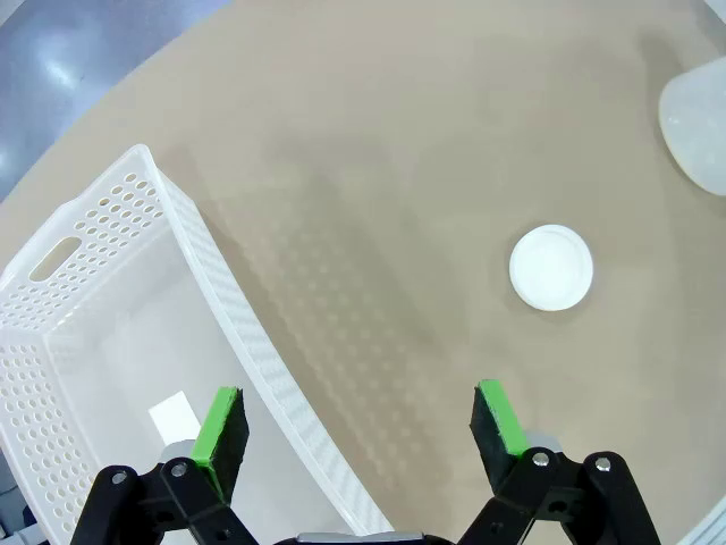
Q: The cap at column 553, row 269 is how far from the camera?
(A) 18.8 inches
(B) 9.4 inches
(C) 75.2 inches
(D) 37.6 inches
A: (B) 9.4 inches
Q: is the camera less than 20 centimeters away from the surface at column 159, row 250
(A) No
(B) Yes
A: (A) No
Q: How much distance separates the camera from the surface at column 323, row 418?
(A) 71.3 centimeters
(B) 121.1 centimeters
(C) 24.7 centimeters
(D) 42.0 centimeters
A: (C) 24.7 centimeters
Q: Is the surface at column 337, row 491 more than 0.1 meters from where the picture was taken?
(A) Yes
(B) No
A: (A) Yes
